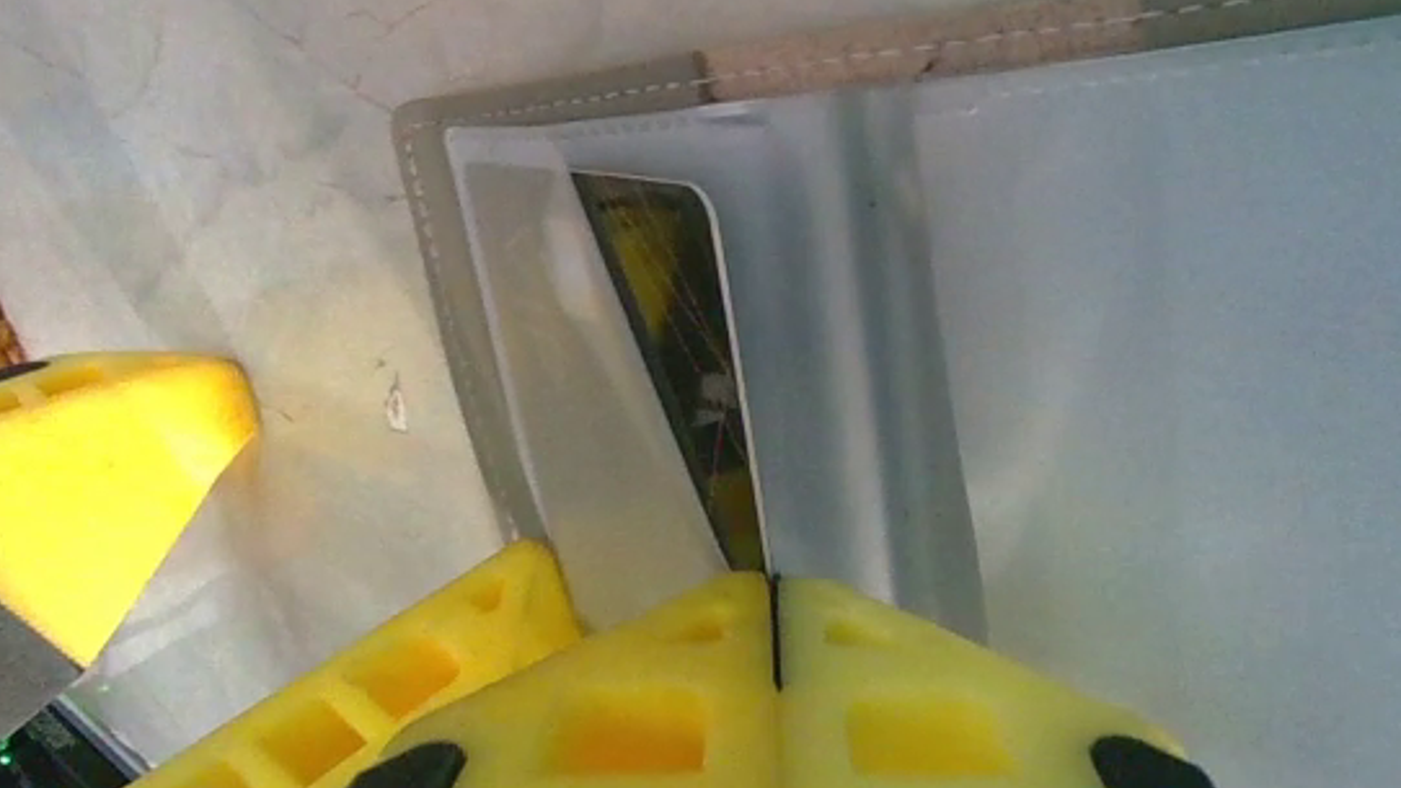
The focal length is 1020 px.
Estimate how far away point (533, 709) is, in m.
0.068
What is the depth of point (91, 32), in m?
0.195
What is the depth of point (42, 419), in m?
0.175
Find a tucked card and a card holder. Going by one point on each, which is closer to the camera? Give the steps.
Tucked card: at (681, 378), depth ≈ 11.8 cm
Card holder: at (1185, 406), depth ≈ 8.7 cm
Comparison: 8.7 < 11.8
Closer to the camera: card holder
